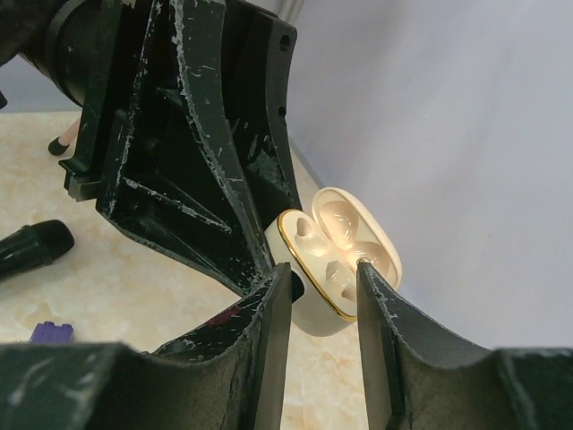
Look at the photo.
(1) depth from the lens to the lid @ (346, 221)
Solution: 16.6 cm.
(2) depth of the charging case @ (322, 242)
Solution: 16.1 cm.
